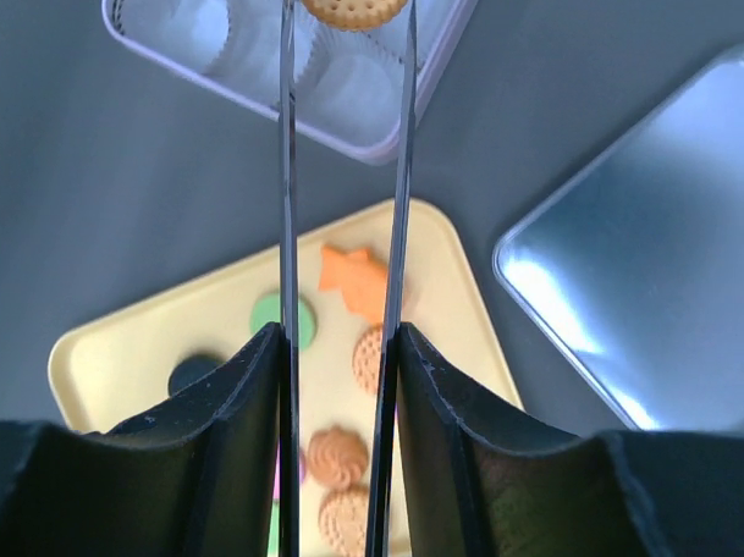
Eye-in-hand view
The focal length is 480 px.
The vertical direction in the picture that takes the orange cookie at pixel <337, 456> to the dotted cookie at pixel <370, 343> is up.
Left/right direction to push the orange cookie at pixel <337, 456> to the yellow tray at pixel <110, 367>: left.
In the image, the dotted cookie at pixel <370, 343> is, relative to the yellow tray at pixel <110, 367>, on the right.
In image terms, the vertical direction the yellow tray at pixel <110, 367> must move to reach the orange cookie at pixel <337, 456> is down.
